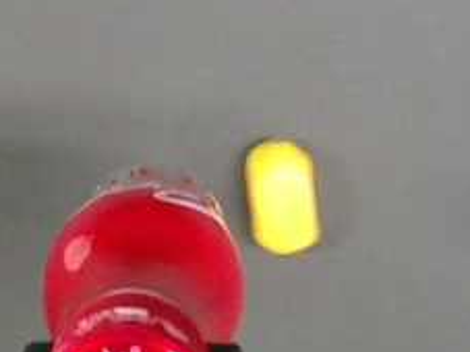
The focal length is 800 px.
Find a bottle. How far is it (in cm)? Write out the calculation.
Position in the image: (143, 270)
Edge pixels: (48, 325), (237, 325)
Size in the image = 237 - 48 = 189 px
Real size: about 4.1 cm
Distance from the camera = focal length * real size / size in the image = 800 * 4.1 / 189 = 17.4 cm
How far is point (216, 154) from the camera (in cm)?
57.7
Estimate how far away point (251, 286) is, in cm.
59.9
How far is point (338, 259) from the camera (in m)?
0.591
